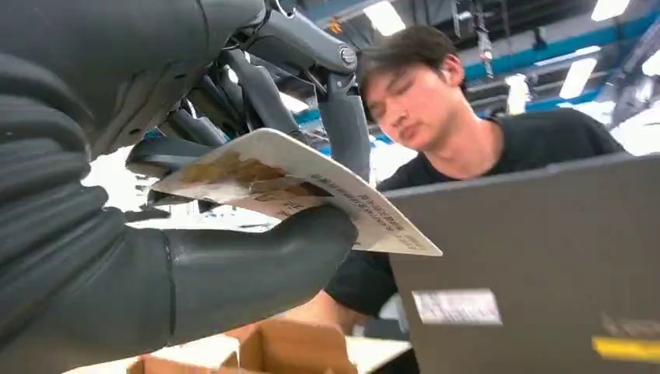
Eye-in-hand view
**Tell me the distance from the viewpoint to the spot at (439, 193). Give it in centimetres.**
It's about 24.5 cm away.

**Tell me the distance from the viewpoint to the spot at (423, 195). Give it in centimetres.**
It's about 25.1 cm away.

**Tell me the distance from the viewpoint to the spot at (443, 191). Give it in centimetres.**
It's about 24.3 cm away.

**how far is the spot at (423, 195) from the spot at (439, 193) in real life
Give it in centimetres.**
Around 1.1 cm.

